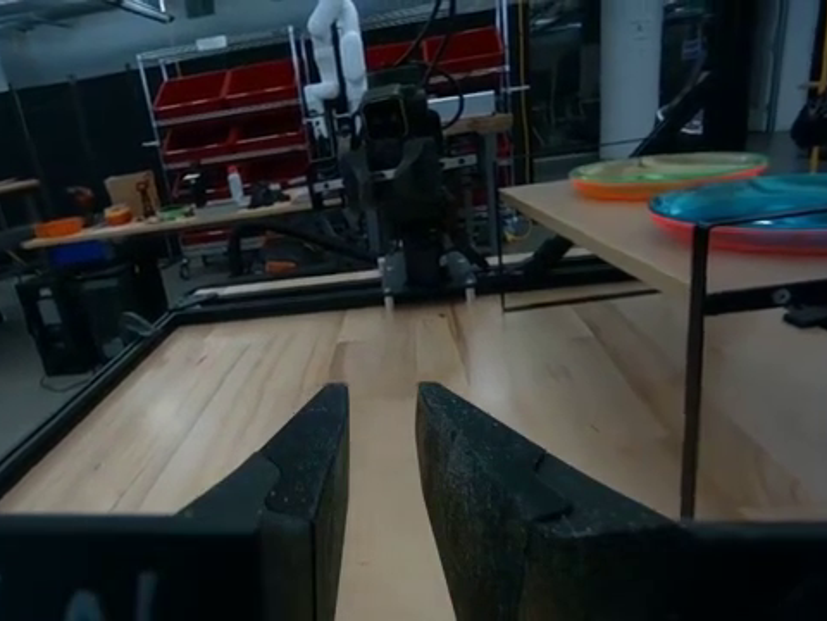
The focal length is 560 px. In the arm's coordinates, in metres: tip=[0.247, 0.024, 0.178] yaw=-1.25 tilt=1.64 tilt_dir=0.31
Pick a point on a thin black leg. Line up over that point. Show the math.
Thin black leg: at (691, 380)
Going straight down, the gripper lands: below the image
Gap right in the image ≈ 0.160 m
Gap up in the image ≈ 0.162 m
Image right, in the arm's axes = (cos(yaw), sin(yaw)) = (cos(-1.25), sin(-1.25)) = (0.315, -0.949)
Image up, in the arm's axes = (-sin(yaw), cos(yaw)) = (0.949, 0.315)
Move = gap right × image right + gap up × image up = 0.160 × (0.315, -0.949) + 0.162 × (0.949, 0.315) = (0.204, -0.101) m
Target = tip + move = (0.247, 0.024) + (0.204, -0.101) = (0.451, -0.077) m
Length of the move = √(0.204² + (-0.101)²) = 0.228 m
Lined up before moving (within 0.02 m)? 0.228 ≥ 0.02, so no
